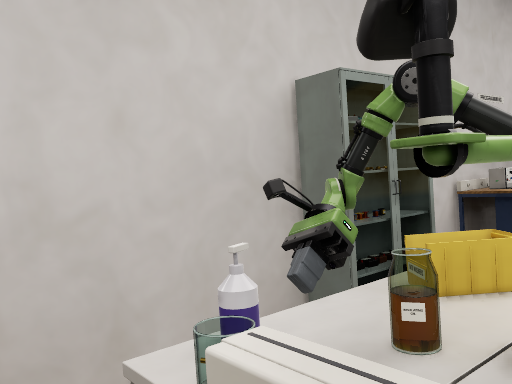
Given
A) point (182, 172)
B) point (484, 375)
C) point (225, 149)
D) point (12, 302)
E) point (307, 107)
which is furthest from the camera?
point (307, 107)

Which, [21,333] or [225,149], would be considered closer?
[21,333]

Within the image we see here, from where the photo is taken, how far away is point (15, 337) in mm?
2234

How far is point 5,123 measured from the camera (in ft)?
7.29

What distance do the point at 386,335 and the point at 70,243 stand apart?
6.511 feet

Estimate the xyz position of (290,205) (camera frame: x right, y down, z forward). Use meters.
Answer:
(0.256, 0.100, 3.407)

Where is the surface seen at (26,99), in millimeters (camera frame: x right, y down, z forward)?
(-1139, -459, 2281)

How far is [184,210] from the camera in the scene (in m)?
2.84

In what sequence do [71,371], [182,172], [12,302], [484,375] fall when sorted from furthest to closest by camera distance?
[182,172]
[71,371]
[12,302]
[484,375]

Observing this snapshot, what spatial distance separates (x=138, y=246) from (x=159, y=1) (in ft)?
4.79

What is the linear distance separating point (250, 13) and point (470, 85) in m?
3.18

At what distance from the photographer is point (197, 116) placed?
2.91 metres

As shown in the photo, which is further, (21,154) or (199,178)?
(199,178)

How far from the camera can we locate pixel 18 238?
2.25 meters

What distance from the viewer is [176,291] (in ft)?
9.17

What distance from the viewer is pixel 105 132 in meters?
2.53

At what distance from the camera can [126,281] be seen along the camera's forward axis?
2595 millimetres

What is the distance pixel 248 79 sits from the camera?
3175 millimetres

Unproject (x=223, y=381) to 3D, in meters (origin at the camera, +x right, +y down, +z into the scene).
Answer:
(-0.028, 0.164, 0.399)

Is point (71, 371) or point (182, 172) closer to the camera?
point (71, 371)

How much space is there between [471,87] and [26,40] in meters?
4.66

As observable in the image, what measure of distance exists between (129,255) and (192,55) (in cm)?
129.2

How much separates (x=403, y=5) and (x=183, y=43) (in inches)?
103.09
